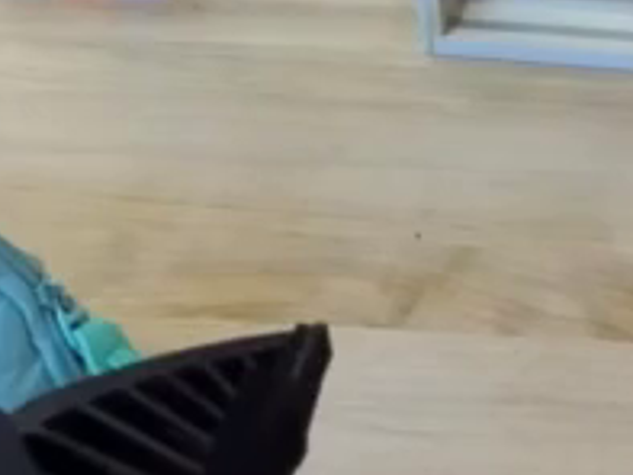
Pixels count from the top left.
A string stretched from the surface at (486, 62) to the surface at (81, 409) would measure 40.1 cm.
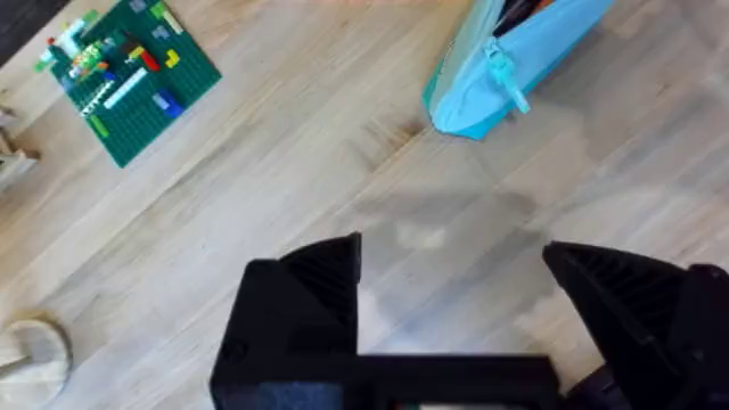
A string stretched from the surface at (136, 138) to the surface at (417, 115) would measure 32.5 cm.
